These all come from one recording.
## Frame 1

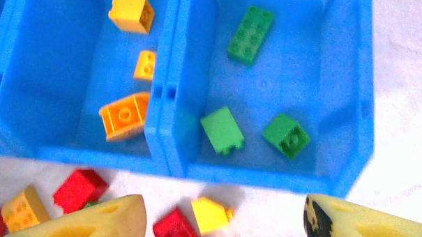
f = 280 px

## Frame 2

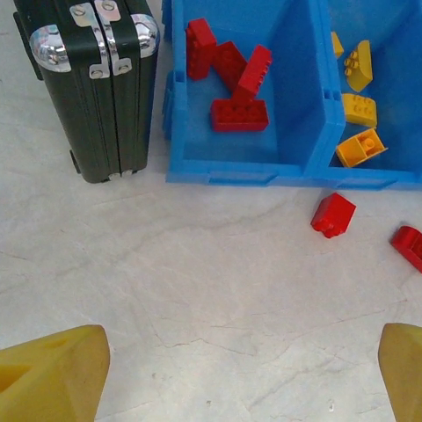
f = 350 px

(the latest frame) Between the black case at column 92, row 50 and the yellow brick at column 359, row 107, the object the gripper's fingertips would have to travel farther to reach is the yellow brick.
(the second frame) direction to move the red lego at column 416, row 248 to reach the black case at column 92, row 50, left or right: left
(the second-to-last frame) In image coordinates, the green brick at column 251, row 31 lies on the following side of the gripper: right.
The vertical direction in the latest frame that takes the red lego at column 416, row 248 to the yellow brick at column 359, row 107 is up.
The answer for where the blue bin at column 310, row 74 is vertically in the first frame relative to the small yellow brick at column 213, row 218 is up.
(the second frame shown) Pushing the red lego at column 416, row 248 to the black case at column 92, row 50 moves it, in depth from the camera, closer
